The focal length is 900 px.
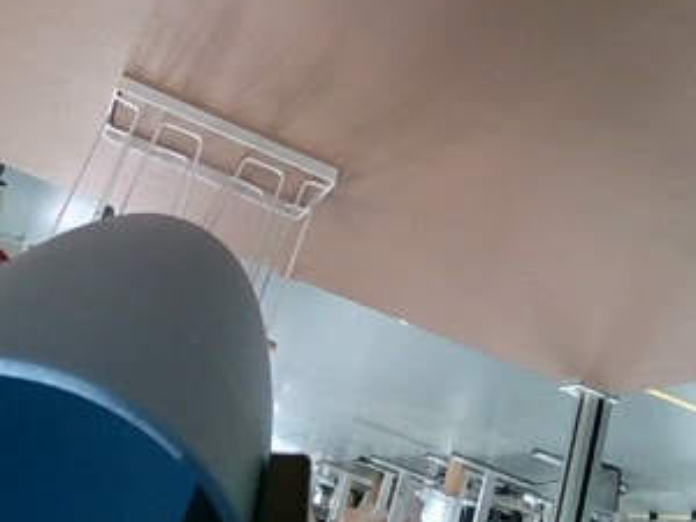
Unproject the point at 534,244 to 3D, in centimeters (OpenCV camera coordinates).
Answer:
(18.7, -1.7, 91.1)

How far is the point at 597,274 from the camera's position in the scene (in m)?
0.932

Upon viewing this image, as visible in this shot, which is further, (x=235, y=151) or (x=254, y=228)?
(x=254, y=228)

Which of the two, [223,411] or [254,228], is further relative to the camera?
[254,228]

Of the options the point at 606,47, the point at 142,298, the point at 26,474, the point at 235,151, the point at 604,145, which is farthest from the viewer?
the point at 235,151

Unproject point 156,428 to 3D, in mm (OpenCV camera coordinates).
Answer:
(-27, 23, 126)

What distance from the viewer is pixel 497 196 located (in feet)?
2.725

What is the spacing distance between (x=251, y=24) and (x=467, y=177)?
0.822ft

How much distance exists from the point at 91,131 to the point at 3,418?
2.732 ft

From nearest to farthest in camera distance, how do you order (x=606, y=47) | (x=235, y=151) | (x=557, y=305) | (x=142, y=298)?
(x=142, y=298), (x=606, y=47), (x=235, y=151), (x=557, y=305)

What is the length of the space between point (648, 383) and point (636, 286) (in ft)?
1.065

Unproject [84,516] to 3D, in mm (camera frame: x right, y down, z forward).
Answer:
(-57, 54, 196)

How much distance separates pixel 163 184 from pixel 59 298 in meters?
0.911

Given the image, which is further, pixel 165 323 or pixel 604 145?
pixel 604 145

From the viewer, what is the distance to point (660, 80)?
1.963 feet

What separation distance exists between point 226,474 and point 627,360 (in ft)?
3.571

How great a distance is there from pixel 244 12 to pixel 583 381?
82.5 centimetres

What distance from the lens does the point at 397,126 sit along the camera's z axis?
2.522ft

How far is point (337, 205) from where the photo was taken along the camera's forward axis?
97.0 cm

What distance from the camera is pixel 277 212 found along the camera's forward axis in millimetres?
991

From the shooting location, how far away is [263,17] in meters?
0.671

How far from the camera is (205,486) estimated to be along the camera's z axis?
12.9cm

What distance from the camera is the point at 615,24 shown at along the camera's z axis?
0.560m
